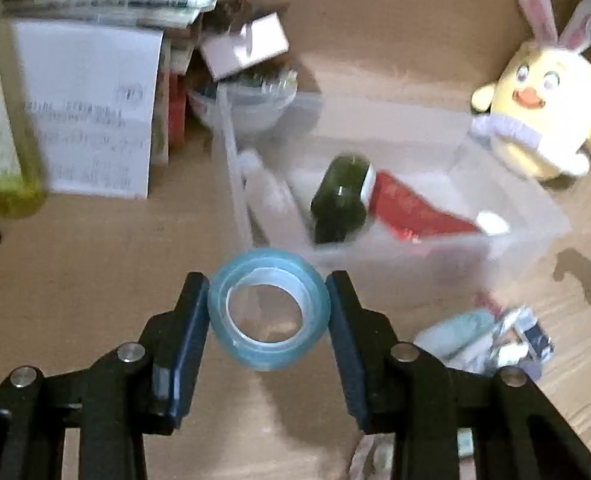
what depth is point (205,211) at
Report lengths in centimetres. 27.9 cm.
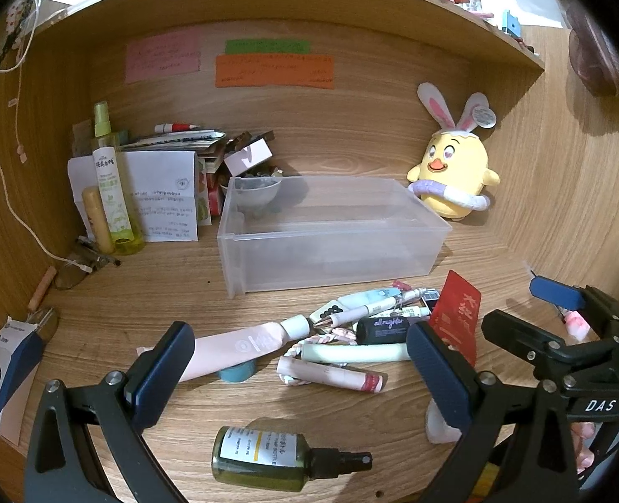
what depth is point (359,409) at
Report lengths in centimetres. 17.0 cm.
